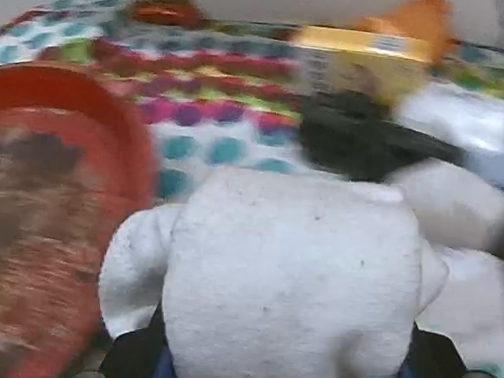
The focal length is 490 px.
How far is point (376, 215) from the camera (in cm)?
9.5
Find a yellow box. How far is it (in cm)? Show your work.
Position in the image: (378, 66)
Endpoints: (296, 57), (427, 75)
Size in pixels = √((427 - 296)² + (75 - 57)²) = 132 px
Physical size ≈ 8.5 cm
Distance = focal length · physical size / size in pixels = 490 · 8.5 / 132 = 31.6 cm
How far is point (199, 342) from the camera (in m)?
0.09
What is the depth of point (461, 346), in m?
0.17
